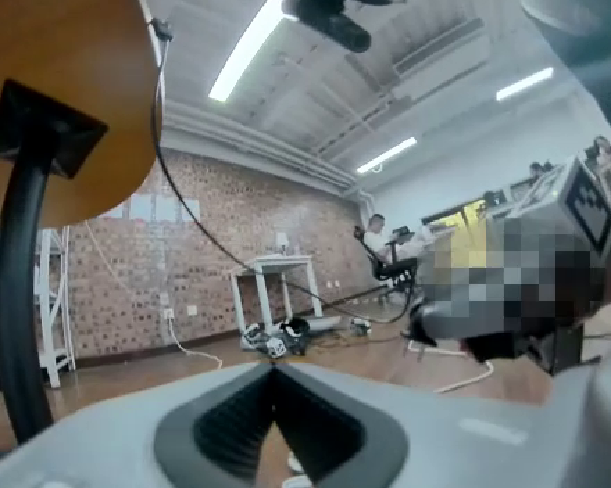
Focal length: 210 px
Does the gap between the lens and the spot at pixel (131, 259) exceed 70 cm?
Answer: yes
Work out how far the spot at pixel (211, 289) is from the camera's viewpoint. Roughly is fine.
Answer: about 185 cm
Is it the spot at pixel (418, 373) or the spot at pixel (360, 268) that's farther from the camera?
Answer: the spot at pixel (360, 268)
checking depth order, the spot at pixel (352, 173) or the spot at pixel (336, 297) nearer the camera?
Answer: the spot at pixel (336, 297)
From where this photo was taken, how far away is the spot at pixel (200, 173)? Roughly is fine.
Answer: about 214 cm
